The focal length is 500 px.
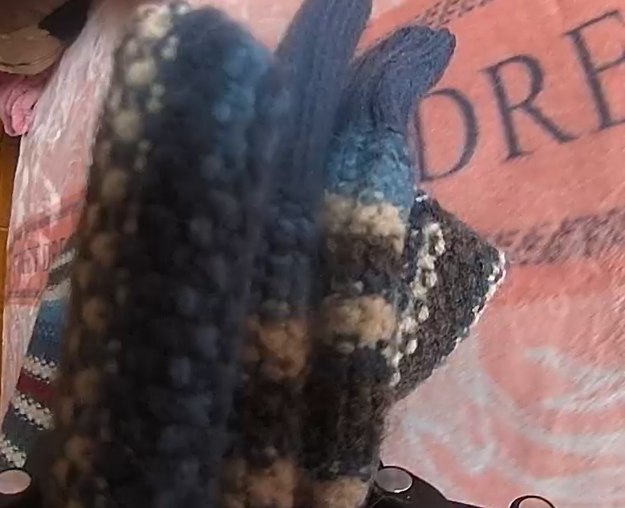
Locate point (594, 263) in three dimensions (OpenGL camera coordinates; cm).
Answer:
(9.5, -0.3, -14.5)

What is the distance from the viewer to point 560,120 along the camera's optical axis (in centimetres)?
15.8

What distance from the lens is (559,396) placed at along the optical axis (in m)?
0.147

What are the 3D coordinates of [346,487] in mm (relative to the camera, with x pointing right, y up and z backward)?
(7, -37, -72)

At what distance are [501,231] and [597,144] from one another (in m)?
0.048

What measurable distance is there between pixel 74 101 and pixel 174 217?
64.3 cm

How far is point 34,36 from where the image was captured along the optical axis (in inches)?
23.67

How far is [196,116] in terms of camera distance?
0.220 ft

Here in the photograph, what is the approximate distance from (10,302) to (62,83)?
40.7 cm

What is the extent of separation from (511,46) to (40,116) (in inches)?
32.31

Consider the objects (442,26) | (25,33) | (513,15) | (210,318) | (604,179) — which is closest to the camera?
(210,318)

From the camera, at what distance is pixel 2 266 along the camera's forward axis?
1.712 metres

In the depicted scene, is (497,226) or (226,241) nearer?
(226,241)

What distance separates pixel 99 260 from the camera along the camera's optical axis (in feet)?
0.209

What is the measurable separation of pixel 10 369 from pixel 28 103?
52.6 centimetres

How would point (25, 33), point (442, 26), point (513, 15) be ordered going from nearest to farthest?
point (513, 15) → point (442, 26) → point (25, 33)

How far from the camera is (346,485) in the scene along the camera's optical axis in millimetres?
72

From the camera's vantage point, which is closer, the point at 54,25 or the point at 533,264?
the point at 533,264

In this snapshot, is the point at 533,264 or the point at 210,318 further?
the point at 533,264

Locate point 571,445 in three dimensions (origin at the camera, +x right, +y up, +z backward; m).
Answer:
(0.090, -0.061, -0.140)

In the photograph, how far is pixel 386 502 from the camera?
0.263ft

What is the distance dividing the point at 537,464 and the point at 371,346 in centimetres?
11.4

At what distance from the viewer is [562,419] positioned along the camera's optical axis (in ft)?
0.475
